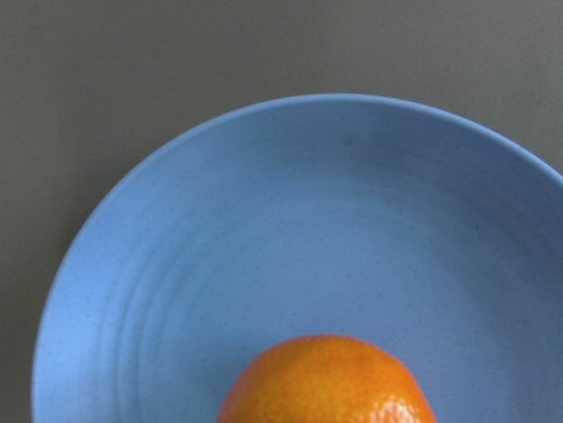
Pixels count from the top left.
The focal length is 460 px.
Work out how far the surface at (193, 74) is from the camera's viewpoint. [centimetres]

19.7 centimetres

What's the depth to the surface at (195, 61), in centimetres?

19.7 centimetres

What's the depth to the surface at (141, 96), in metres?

0.201 metres

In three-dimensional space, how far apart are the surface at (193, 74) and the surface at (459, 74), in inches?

4.3 inches

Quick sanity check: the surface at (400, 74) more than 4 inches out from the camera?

yep

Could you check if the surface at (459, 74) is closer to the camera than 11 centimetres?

nope

